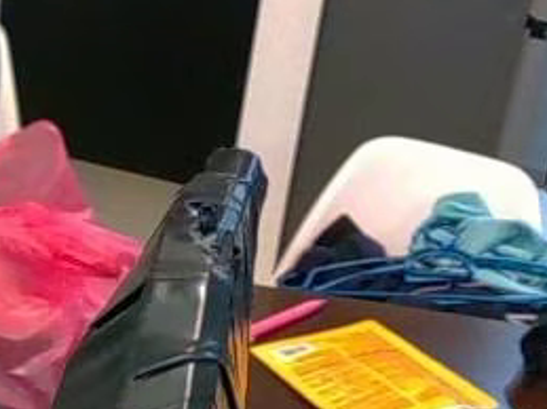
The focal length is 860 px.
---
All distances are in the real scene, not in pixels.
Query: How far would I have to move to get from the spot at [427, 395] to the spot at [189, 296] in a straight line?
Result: Approx. 19.9in.
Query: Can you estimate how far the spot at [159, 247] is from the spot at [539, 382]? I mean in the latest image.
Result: Approx. 22.4in.
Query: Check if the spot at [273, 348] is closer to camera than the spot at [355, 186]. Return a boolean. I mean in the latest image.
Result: True
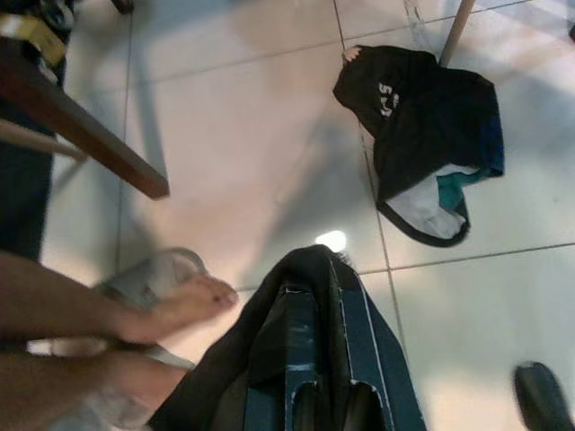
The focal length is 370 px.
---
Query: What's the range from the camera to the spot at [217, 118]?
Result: Approx. 33.2in.
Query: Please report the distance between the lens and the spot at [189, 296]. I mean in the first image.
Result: Approx. 3.2in.
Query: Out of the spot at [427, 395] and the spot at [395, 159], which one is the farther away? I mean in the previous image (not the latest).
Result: The spot at [395, 159].
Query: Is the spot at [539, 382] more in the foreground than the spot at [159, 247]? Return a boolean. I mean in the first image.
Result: False
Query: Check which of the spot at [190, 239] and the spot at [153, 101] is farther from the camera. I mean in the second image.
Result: The spot at [153, 101].
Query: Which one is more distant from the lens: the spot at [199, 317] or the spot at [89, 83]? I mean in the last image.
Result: The spot at [89, 83].
